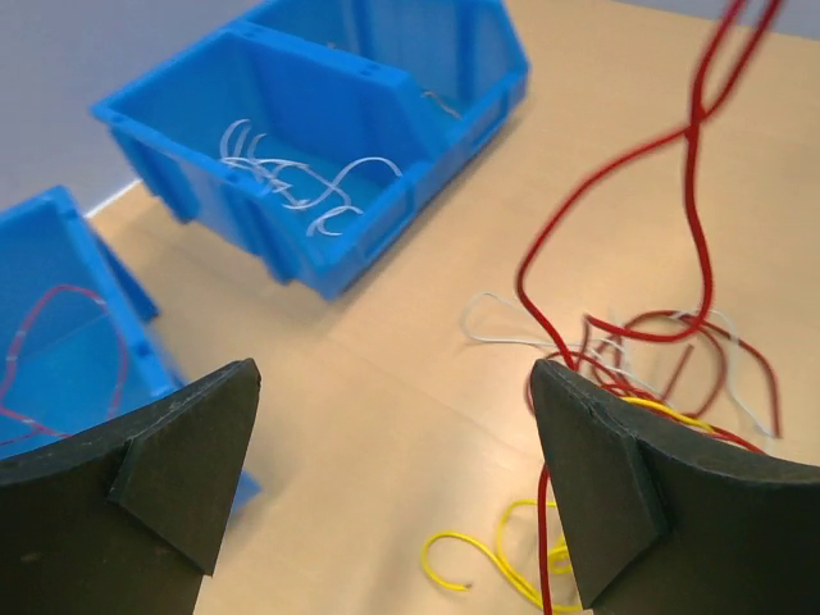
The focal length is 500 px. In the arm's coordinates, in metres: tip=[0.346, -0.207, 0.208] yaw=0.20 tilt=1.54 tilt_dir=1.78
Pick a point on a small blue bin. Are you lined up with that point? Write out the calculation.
Small blue bin: pixel (402, 82)
Spot straight below the gripper: (440, 533)
Offset right in the image ≈ -0.009 m
Offset up in the image ≈ 0.294 m
Image right, in the arm's axes = (cos(yaw), sin(yaw)) = (cos(0.20), sin(0.20)) = (0.980, 0.199)
Image up, in the arm's axes = (-sin(yaw), cos(yaw)) = (-0.199, 0.980)
Move = offset right * image right + offset up * image up = -0.009 * (0.980, 0.199) + 0.294 * (-0.199, 0.980) = (-0.067, 0.286) m
Goal = tip + move = (0.346, -0.207) + (-0.067, 0.286) = (0.279, 0.079) m
Length of the move = sqrt((-0.067)^2 + 0.286^2) = 0.294 m
Lined up (within 0.02 m)? 0.294 >= 0.02, so no
